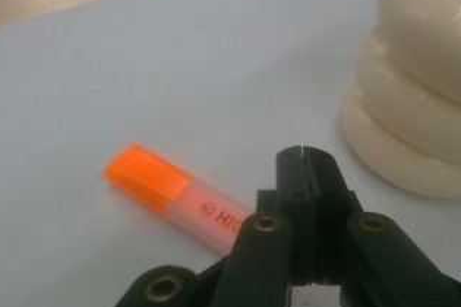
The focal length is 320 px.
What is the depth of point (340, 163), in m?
0.190
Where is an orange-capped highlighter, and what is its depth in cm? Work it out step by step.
Position in the image: (176, 195)
Endpoints: (164, 216), (188, 174)
Size in pixels = √((188 - 164)² + (216 - 174)²) = 48 px
Physical size ≈ 2.3 cm
Distance = focal length × physical size / size in pixels = 320 × 2.3 / 48 = 15.3 cm
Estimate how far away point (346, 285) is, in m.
0.074
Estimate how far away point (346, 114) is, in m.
0.186
